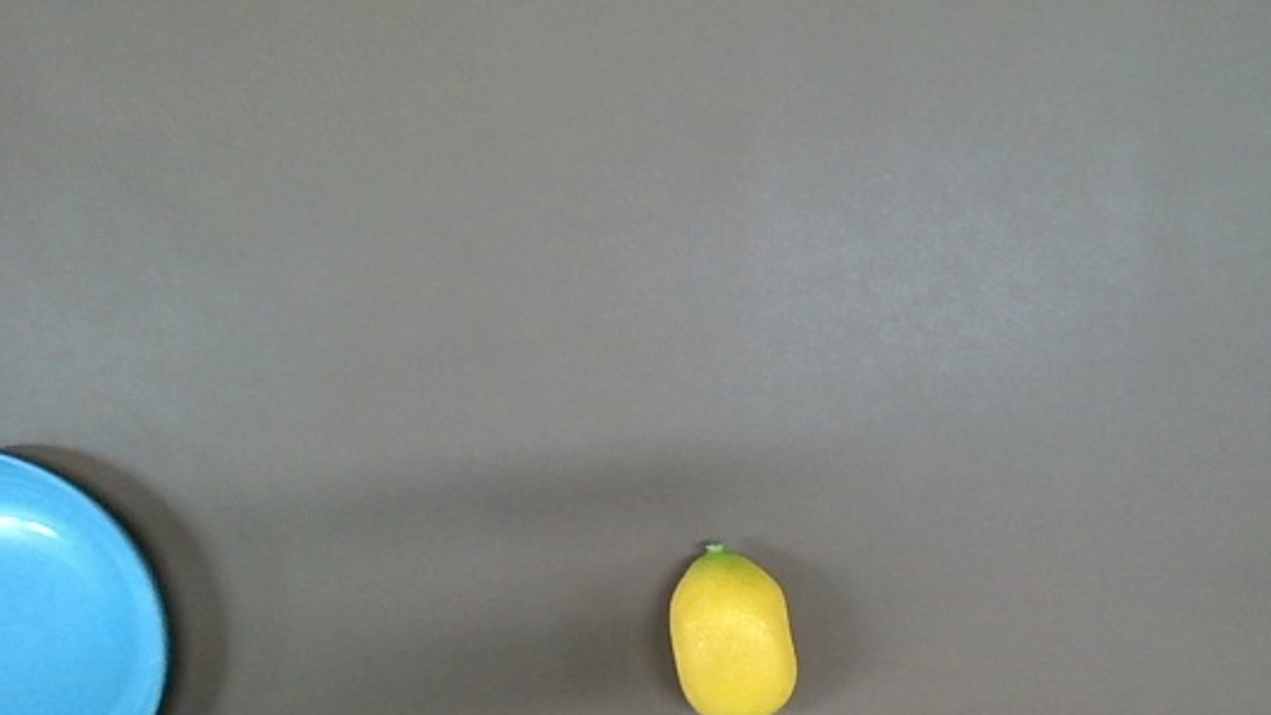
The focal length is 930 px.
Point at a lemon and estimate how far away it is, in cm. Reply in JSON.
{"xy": [730, 623], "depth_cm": 44.0}
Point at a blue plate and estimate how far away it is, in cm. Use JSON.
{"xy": [77, 613], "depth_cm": 48.3}
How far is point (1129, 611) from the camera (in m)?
0.48
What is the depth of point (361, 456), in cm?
47.9
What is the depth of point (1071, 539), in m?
0.48
